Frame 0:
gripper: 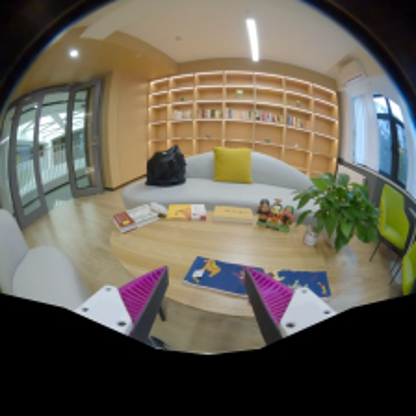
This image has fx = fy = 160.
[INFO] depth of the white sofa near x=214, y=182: 1.6 m
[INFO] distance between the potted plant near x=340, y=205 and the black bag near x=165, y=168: 1.3 m
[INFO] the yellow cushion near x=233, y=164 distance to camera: 1.6 m
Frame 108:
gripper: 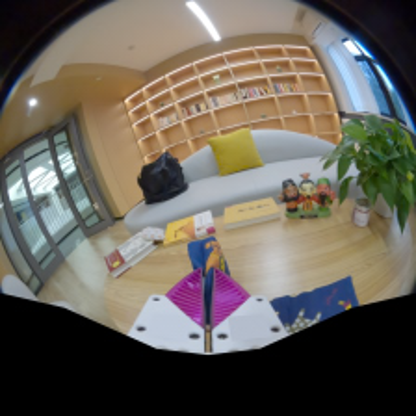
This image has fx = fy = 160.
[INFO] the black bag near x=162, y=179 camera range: 1.2 m
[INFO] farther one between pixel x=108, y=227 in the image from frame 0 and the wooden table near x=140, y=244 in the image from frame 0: pixel x=108, y=227 in the image from frame 0
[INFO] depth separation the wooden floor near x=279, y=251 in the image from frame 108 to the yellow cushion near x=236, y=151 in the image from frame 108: 0.9 m
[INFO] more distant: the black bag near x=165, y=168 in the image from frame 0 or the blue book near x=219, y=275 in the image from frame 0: the black bag
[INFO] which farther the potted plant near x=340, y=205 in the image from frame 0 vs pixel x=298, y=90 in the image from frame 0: pixel x=298, y=90 in the image from frame 0
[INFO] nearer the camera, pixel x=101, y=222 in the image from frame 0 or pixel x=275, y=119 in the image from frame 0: pixel x=101, y=222 in the image from frame 0
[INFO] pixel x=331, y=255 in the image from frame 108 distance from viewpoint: 0.3 m
